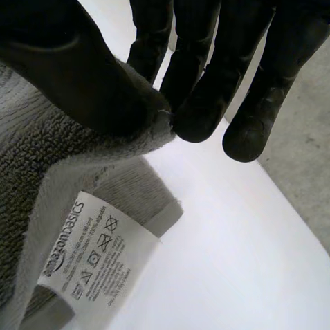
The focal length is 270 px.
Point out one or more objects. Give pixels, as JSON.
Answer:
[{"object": "care label", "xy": [94, 258]}]

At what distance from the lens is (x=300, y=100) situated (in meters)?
0.519

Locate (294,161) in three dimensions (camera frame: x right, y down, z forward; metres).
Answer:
(0.261, -0.008, 0.555)

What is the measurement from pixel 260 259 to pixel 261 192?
148mm

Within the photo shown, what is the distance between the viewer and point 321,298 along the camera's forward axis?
456 millimetres

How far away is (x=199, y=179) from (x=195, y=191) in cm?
2.7

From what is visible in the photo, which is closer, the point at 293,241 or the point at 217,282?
the point at 217,282

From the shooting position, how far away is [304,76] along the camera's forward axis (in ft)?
1.658

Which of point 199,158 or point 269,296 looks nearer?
point 269,296

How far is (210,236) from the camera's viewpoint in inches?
15.06

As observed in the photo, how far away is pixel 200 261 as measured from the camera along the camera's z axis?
34.9cm

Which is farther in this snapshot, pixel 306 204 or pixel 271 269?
pixel 306 204

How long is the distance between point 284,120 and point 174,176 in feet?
0.937

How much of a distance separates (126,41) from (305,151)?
403 mm

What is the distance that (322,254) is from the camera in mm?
549

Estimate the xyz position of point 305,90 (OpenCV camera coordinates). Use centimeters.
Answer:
(26.2, -13.8, 51.1)

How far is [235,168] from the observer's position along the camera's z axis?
511 millimetres

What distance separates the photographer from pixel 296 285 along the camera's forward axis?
1.418 feet
